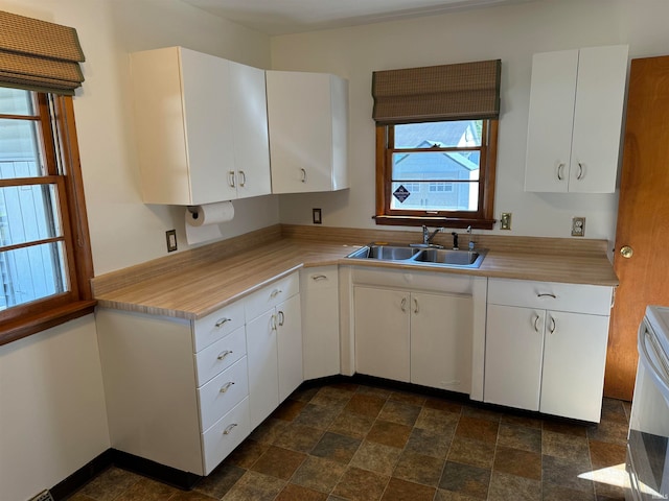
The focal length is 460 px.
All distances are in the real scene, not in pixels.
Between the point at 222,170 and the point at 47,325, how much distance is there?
1143mm

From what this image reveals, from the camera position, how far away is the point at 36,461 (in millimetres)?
2018

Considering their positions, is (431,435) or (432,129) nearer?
(431,435)

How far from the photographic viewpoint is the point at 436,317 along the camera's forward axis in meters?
2.82

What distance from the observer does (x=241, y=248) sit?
325cm

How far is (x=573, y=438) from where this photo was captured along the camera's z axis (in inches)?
99.0

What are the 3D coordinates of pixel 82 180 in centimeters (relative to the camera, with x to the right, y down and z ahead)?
(-118, -33, 214)

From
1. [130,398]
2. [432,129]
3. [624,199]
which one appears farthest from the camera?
[432,129]

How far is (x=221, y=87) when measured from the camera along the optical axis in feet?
8.18

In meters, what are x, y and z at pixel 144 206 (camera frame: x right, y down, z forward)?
(-1.03, -0.24, 2.48)

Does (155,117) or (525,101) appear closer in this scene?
(155,117)

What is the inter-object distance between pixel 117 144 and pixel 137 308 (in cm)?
85

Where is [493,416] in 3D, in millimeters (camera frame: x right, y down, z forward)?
(955, 998, 2738)

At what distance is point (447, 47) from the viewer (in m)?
3.03

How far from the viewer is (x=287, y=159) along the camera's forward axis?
3072mm

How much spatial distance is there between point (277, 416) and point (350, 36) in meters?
2.63

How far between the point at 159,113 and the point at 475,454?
7.91 ft

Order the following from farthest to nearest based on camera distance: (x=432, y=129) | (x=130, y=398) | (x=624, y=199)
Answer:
(x=432, y=129) > (x=624, y=199) > (x=130, y=398)

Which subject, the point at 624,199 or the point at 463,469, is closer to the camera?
the point at 463,469

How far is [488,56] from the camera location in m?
2.94

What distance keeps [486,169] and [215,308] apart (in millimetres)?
2027

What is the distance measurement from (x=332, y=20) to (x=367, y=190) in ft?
3.89

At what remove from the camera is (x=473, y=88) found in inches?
115
